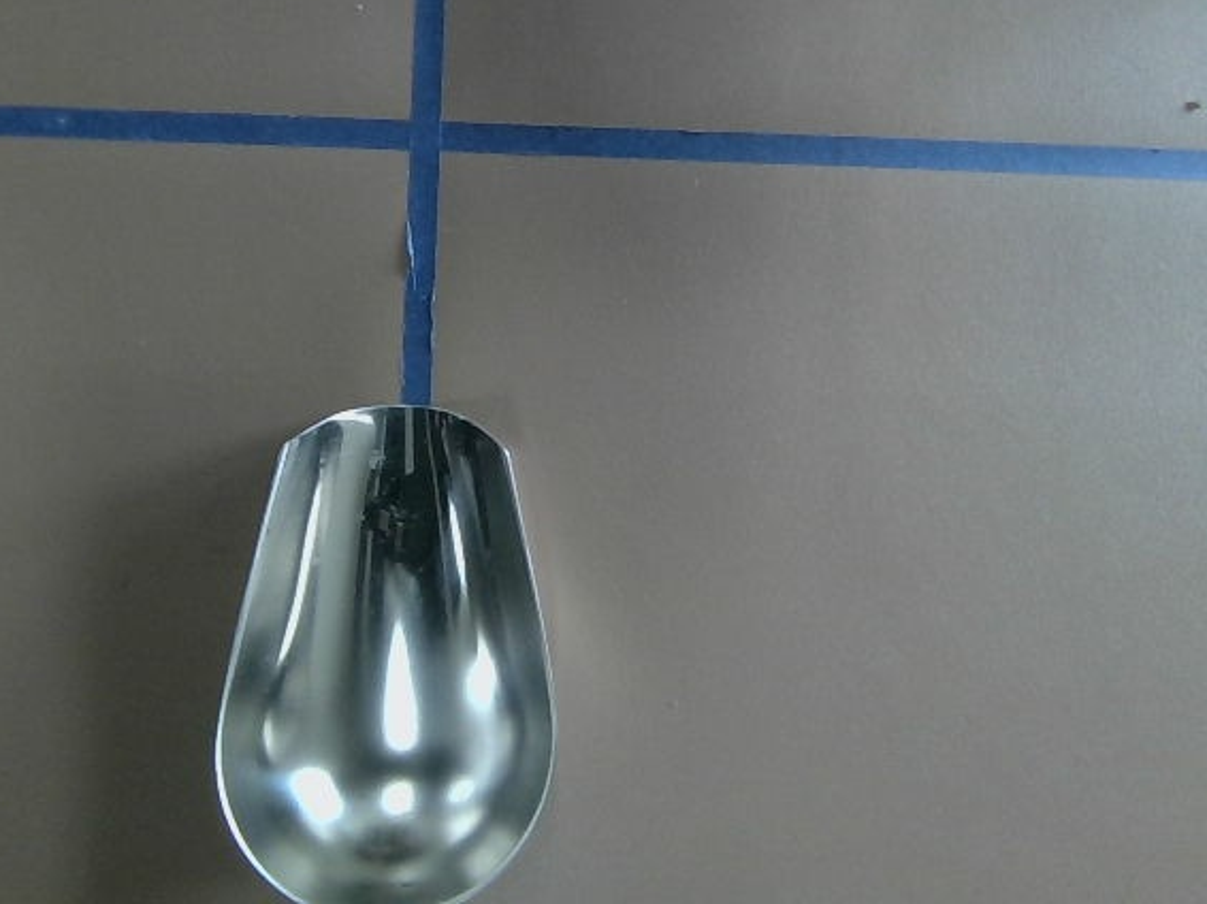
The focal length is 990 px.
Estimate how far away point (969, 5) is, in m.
0.332
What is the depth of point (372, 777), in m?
0.299
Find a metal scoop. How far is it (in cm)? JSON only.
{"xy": [384, 723], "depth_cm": 30.1}
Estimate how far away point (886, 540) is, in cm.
33.1
